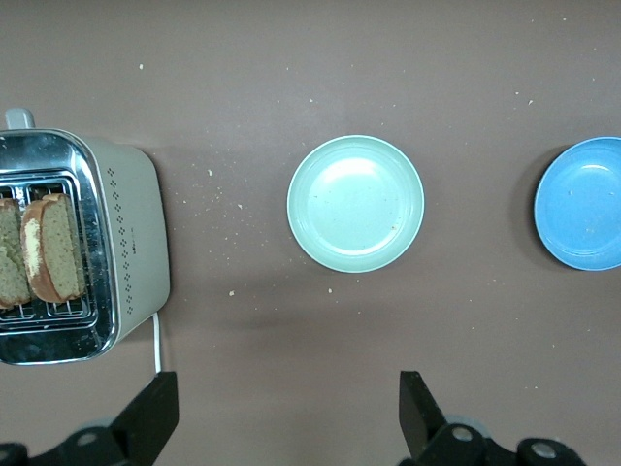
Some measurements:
Input: Please report the distance between the lens and pixel 462,440.
Output: 4.0 inches
Input: How far back from the lens is pixel 568,324?
Output: 23.7 inches
Input: How far away from the viewer does pixel 217,182 sit?
Output: 22.0 inches
